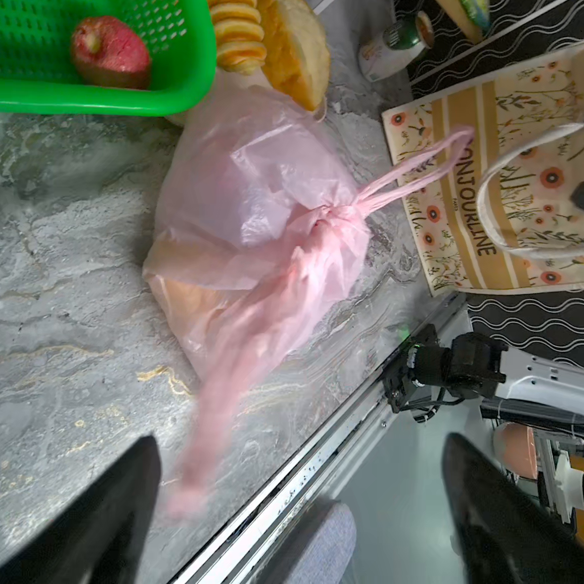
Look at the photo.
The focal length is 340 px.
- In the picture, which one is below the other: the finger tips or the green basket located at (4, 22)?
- the finger tips
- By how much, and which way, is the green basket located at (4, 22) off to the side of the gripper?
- left by 22.2 cm
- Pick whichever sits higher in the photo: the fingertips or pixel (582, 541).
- the fingertips
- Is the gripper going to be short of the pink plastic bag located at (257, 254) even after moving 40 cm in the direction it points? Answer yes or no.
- no
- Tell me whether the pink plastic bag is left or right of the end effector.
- left
